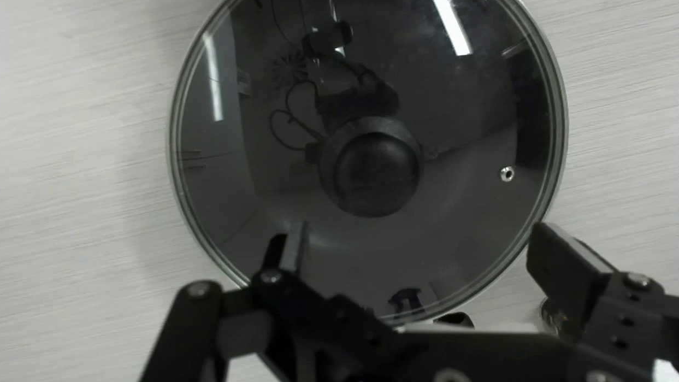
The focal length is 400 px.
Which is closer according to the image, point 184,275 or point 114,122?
point 114,122

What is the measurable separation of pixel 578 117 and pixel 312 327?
0.366m

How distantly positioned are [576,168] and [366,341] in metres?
0.369

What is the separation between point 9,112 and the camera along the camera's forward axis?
358mm

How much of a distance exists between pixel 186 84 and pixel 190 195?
7.5cm

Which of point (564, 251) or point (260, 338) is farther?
point (564, 251)

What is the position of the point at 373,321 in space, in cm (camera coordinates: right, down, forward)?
(0.8, 3.0, 9.1)

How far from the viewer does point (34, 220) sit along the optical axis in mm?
387

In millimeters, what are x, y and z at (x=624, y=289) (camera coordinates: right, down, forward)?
(79, 27, 111)

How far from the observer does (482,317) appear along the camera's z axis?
41.7 centimetres

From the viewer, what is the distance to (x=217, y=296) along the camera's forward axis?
0.345 ft

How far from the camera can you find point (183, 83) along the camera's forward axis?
0.266 m

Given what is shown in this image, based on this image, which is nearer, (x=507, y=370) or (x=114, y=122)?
(x=507, y=370)

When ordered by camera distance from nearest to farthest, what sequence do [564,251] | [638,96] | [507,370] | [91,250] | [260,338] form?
[507,370]
[260,338]
[564,251]
[638,96]
[91,250]

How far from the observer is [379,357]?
0.080 m

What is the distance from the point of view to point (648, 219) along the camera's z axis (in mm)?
393

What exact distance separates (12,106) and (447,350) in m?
0.426

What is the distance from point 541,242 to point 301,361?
10.4 centimetres

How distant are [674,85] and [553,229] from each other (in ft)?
1.056

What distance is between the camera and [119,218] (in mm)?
388

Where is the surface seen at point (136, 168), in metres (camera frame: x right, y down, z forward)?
(-0.188, -0.021, 0.374)

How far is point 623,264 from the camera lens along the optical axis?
406 millimetres

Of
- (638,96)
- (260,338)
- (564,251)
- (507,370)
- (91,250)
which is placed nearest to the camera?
(507,370)
